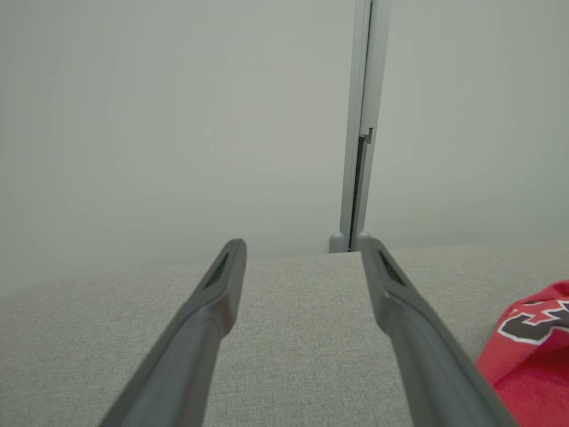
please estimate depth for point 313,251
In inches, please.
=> It's about 30.2 inches away.
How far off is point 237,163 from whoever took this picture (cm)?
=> I'd estimate 65.8 centimeters.
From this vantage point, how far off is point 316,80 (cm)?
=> It's 60.1 centimeters away.
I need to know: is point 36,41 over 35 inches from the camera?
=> no
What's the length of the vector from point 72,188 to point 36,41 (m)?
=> Roughly 0.276 meters in a straight line.
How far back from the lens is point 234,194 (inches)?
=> Somewhere near 27.0 inches.
